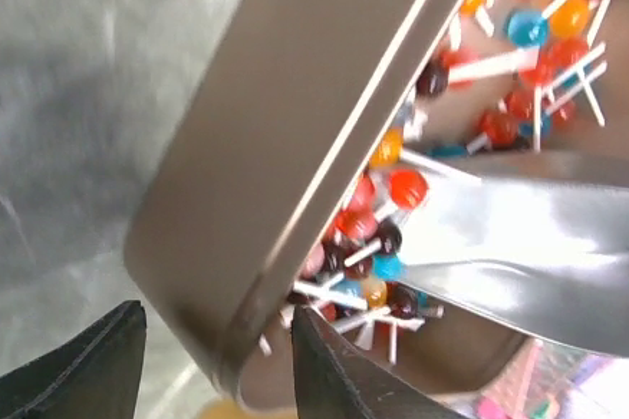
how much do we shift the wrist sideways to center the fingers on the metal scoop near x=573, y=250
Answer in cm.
Right 13.6 cm.

